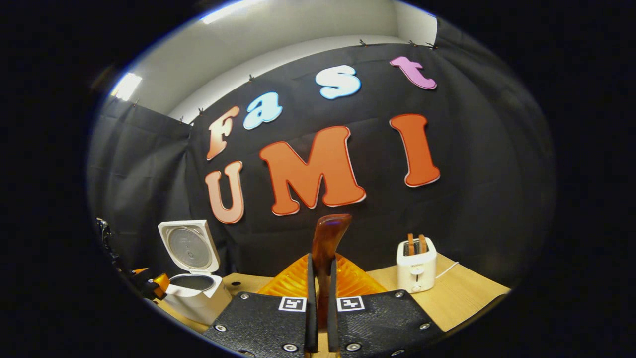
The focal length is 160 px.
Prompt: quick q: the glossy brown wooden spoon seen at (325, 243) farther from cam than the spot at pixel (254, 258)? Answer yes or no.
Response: No.

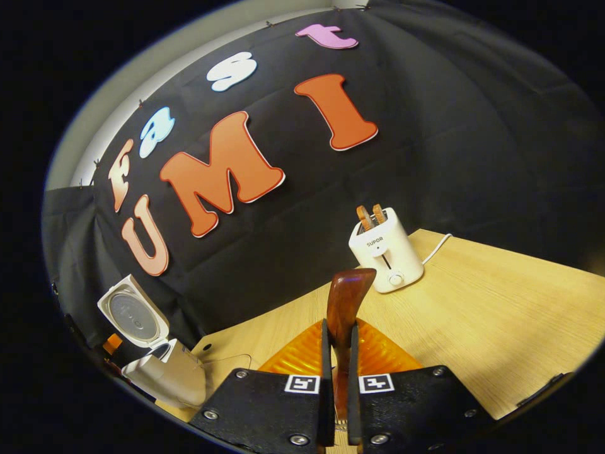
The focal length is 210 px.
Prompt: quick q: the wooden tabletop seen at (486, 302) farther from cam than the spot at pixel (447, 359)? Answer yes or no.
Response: Yes.

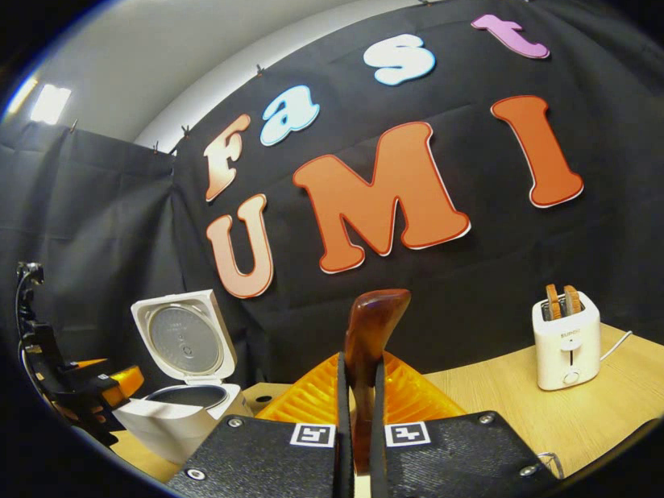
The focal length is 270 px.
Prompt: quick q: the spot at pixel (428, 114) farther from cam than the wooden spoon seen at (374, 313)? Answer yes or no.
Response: Yes.

